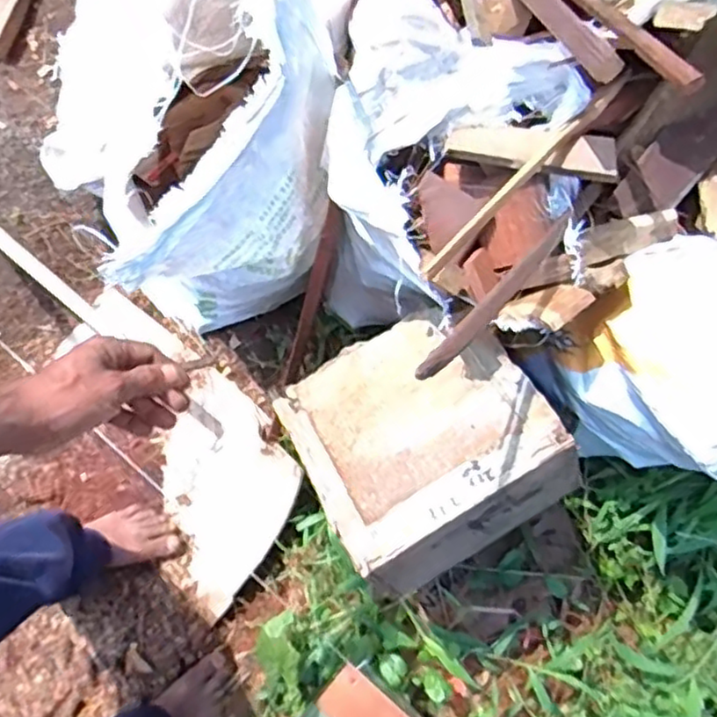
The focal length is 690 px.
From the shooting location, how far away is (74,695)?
1034mm

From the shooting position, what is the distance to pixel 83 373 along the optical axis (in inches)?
19.66

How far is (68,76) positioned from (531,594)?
1.021 meters

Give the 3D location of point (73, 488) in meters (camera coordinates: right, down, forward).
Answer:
(-0.454, 0.206, 1.093)

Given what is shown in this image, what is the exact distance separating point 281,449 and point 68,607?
418 millimetres

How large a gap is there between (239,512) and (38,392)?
0.653m

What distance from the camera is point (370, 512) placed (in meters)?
0.730

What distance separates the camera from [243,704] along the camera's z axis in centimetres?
103.9

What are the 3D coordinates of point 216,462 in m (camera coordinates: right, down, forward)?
(-0.230, 0.169, 1.114)

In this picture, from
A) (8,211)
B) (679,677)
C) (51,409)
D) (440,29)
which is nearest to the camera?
(51,409)

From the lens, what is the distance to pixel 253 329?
1.154 metres

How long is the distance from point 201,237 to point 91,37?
48.7 cm

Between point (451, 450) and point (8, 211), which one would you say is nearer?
point (451, 450)

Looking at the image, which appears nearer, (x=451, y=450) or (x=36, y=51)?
(x=451, y=450)

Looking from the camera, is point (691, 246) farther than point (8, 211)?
No

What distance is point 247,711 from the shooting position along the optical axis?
1.035 metres

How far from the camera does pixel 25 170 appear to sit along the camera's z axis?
1.193 meters

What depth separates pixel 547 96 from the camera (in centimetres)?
76.3

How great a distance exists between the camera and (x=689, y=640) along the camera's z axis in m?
1.040

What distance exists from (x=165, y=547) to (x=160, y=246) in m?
0.584

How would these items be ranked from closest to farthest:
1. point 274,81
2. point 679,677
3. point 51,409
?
point 51,409
point 274,81
point 679,677

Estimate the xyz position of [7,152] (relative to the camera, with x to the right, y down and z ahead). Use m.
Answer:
(-0.612, -0.359, 1.198)

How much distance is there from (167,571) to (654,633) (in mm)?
737
